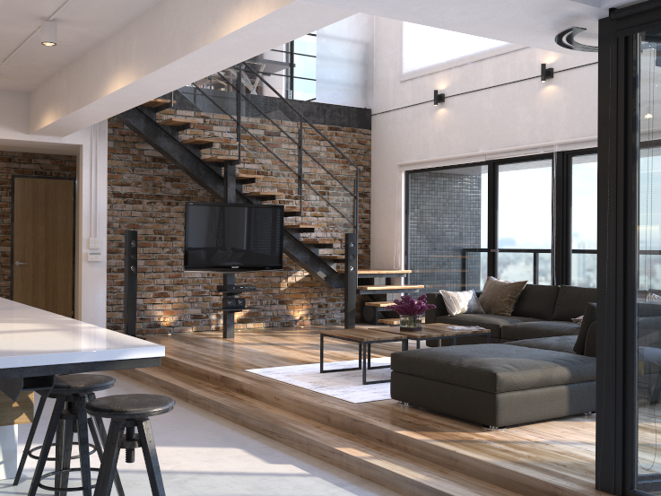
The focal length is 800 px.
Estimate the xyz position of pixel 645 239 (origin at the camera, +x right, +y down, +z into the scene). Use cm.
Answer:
(131, -4, 330)

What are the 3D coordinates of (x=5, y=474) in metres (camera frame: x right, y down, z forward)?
(-1.73, 1.21, 4.25)

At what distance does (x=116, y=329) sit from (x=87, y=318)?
351 mm

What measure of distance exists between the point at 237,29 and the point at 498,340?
4108mm

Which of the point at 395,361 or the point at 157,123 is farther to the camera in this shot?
the point at 157,123

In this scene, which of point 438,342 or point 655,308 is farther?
point 438,342

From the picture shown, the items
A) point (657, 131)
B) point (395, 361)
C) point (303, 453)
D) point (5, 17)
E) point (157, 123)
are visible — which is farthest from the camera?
point (157, 123)

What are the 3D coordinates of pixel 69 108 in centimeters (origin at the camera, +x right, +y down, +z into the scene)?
(-235, -126, 716)

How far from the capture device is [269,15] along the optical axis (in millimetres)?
4035

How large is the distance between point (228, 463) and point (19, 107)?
551cm

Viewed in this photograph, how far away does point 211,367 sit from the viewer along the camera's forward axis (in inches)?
270

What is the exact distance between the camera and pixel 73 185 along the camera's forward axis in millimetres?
10546

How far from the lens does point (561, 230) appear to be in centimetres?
822

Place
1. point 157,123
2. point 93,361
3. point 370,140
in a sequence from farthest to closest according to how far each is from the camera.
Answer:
1. point 370,140
2. point 157,123
3. point 93,361

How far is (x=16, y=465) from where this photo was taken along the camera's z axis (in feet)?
14.0

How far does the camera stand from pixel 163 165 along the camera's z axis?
9373 millimetres

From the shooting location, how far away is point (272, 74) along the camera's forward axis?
33.7 ft

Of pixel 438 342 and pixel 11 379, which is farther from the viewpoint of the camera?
pixel 438 342

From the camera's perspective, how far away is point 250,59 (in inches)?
397

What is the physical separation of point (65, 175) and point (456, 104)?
5.15 metres

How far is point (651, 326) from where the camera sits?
10.7ft

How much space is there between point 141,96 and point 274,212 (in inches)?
120

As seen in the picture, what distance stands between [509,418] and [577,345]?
3.28ft
